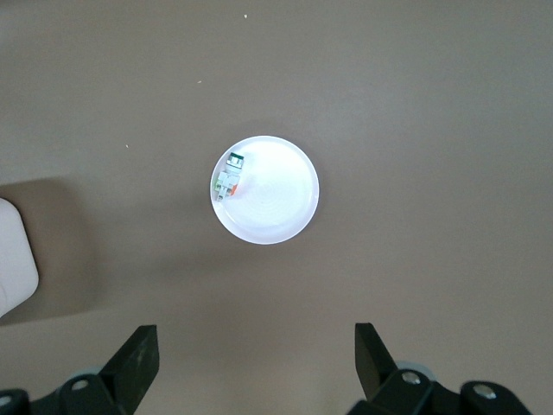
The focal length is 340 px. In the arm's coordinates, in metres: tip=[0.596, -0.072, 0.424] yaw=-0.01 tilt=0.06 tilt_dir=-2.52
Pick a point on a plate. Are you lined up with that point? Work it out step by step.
Plate: pixel (273, 202)
Going straight down, the gripper lands at: (281, 206)
Gap right in the image ≈ -0.014 m
Gap up in the image ≈ 0.006 m
Image right, in the arm's axes = (cos(yaw), sin(yaw)) = (cos(-0.01), sin(-0.01)) = (1.000, -0.010)
Image up, in the arm's axes = (-sin(yaw), cos(yaw)) = (0.010, 1.000)
Move = gap right × image right + gap up × image up = -0.014 × (1.000, -0.010) + 0.006 × (0.010, 1.000) = (-0.014, 0.006) m
Target = tip + move = (0.596, -0.072) + (-0.014, 0.006) = (0.582, -0.066) m
Length of the move = √((-0.014)² + 0.006²) = 0.015 m
Lined up (within 0.02 m)? 0.015 < 0.02, so yes
